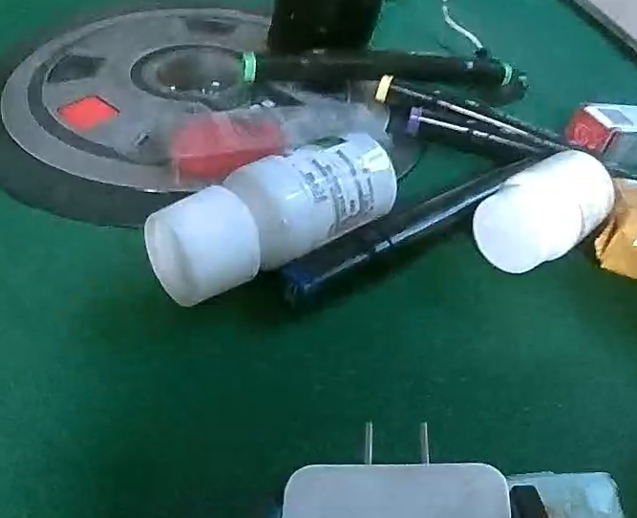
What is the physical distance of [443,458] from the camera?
0.485 ft

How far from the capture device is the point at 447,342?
0.587 feet

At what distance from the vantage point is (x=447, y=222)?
20.8 cm

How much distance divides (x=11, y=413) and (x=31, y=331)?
2.7 cm

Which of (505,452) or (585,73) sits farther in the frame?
(585,73)

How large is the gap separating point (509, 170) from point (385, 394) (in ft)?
0.423

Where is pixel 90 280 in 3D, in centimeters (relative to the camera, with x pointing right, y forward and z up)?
(-7.1, 17.3, -0.5)

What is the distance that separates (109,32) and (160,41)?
1.38 inches

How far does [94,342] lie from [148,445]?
1.45 inches

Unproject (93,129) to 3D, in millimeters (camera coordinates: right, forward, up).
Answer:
(-94, 228, 56)

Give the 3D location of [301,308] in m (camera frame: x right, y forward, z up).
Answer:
(-0.005, 0.179, -0.015)

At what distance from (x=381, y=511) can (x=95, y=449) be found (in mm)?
74

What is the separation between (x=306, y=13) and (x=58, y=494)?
247 millimetres

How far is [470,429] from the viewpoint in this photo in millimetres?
156

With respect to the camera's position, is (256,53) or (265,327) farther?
(256,53)

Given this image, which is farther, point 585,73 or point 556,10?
point 556,10

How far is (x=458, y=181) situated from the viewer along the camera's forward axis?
248 mm

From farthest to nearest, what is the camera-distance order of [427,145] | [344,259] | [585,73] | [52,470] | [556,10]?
[556,10]
[585,73]
[427,145]
[344,259]
[52,470]

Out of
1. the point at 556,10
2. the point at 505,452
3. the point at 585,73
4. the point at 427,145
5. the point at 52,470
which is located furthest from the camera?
the point at 556,10

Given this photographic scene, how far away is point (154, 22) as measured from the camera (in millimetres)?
318

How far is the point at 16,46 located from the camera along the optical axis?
28.2cm

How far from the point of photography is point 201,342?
0.535 feet

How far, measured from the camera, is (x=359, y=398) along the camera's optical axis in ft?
0.520
